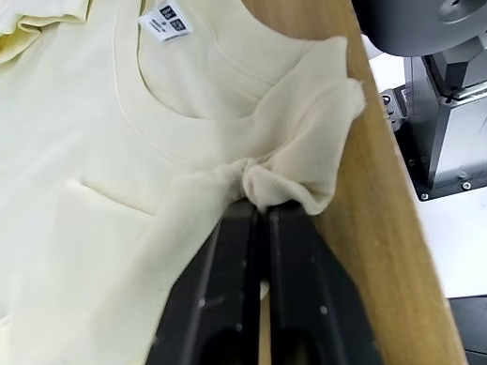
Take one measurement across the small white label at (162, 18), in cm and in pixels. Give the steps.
Physical size ≈ 1.7 cm
Opposite edges: (156, 8), (173, 37)
Size in the image = √((173 - 156)² + (37 - 8)²) = 34 px
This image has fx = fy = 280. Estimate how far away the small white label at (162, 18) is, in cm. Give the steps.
Depth = focal length × physical size / size in the image = 280 × 1.7 / 34 = 14.0 cm
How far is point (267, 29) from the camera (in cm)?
11.7
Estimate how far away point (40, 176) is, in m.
0.185
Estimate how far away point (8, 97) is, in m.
0.234
